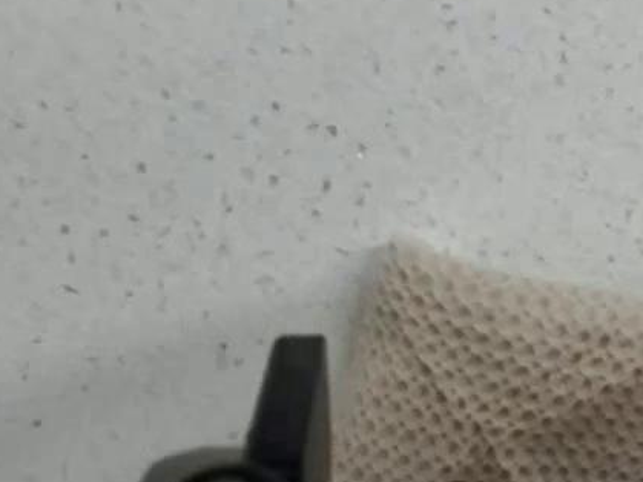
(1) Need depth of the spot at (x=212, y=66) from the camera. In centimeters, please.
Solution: Approx. 29.1 cm
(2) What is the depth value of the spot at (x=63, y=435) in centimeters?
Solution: Approx. 31.2 cm
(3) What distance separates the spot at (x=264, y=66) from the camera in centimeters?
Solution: Approx. 29.0 cm
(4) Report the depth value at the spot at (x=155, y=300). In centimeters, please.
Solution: Approx. 30.3 cm
